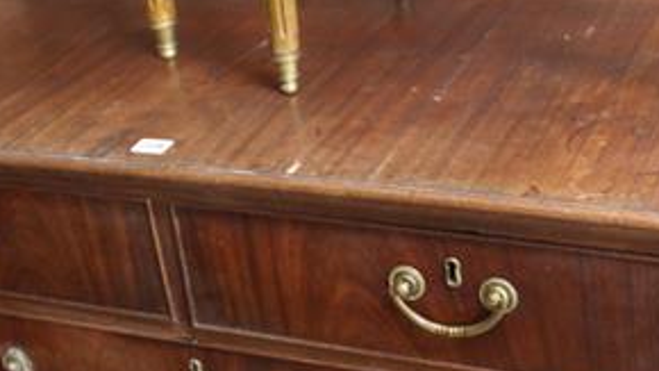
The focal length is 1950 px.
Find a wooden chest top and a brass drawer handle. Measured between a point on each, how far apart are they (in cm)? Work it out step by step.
Wooden chest top: pixel (380, 92), depth ~ 190.1 cm
Brass drawer handle: pixel (416, 287), depth ~ 179.9 cm
Offset across the image ~ 20.1 cm
Depth offset = 190.1 - 179.9 = 10.2 cm
Straight-line distance = sqrt(offset across the image**2 + depth offset**2) = sqrt(20.1**2 + 10.2**2) = 22.5 cm
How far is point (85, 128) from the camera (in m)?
1.93
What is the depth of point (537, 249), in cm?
173.0
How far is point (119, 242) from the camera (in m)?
1.92
